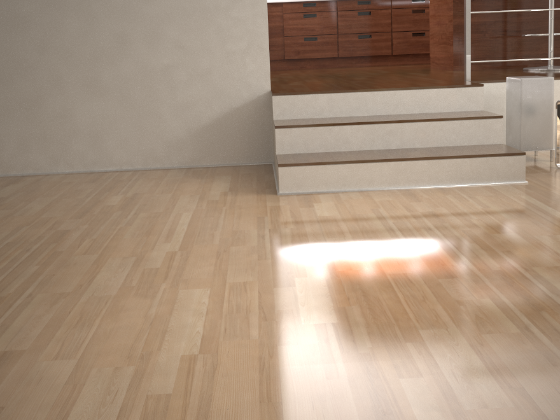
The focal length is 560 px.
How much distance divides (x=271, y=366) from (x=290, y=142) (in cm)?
173

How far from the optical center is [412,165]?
2.70 metres

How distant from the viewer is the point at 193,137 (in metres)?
3.37

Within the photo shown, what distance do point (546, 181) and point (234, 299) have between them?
73.0 inches

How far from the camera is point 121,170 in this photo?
3.39 m

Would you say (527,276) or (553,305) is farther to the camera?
(527,276)

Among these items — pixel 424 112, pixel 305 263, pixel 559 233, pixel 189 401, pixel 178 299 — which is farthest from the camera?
pixel 424 112

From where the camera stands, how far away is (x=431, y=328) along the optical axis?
145cm

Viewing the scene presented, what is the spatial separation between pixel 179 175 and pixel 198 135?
1.00 feet

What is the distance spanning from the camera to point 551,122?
3118 millimetres

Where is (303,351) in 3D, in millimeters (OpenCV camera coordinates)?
(53, 322, 1371)

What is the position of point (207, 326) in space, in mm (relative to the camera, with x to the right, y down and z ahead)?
(-188, 293, 1503)

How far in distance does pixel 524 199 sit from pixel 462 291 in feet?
3.42

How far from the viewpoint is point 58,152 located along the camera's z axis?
3.36m

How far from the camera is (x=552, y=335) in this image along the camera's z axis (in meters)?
1.40

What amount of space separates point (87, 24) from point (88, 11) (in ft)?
0.26

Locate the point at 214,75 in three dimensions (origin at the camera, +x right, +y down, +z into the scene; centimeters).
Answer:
(-40, -80, 327)

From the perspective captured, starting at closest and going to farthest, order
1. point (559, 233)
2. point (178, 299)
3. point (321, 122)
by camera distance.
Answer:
point (178, 299), point (559, 233), point (321, 122)

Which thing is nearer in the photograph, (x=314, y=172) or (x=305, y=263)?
(x=305, y=263)

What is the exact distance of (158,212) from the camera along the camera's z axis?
2.51 metres

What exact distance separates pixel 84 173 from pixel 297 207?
1.54m

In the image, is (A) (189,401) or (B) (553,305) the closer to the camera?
(A) (189,401)

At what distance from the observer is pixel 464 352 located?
1342mm
